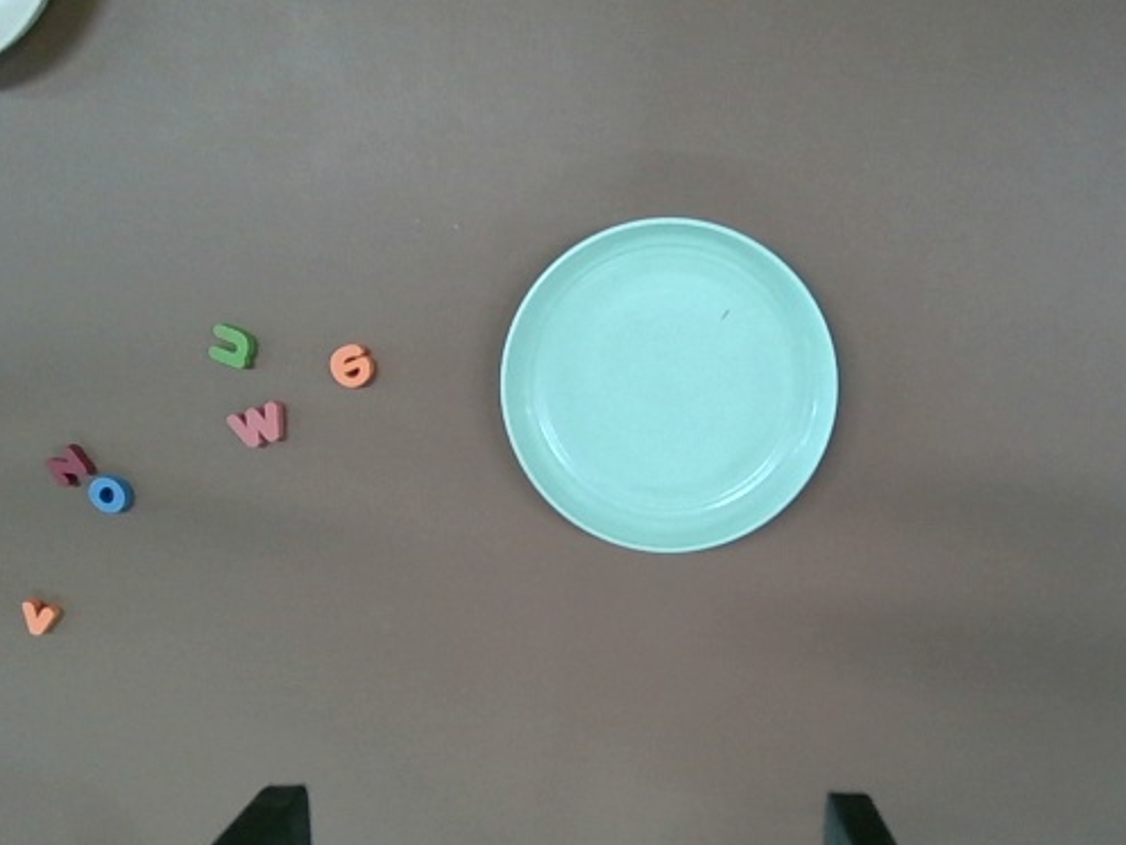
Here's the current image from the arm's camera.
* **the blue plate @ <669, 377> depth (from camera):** 21.1 inches.
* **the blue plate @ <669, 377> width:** 7.8 inches.
